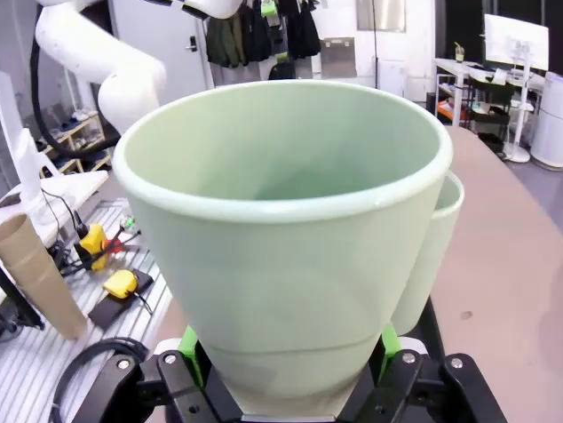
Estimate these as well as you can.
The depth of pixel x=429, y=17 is 3.1 metres.
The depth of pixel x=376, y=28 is 3.3 metres.
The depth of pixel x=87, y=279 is 0.6 metres.
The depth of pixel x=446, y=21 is 3.2 metres.
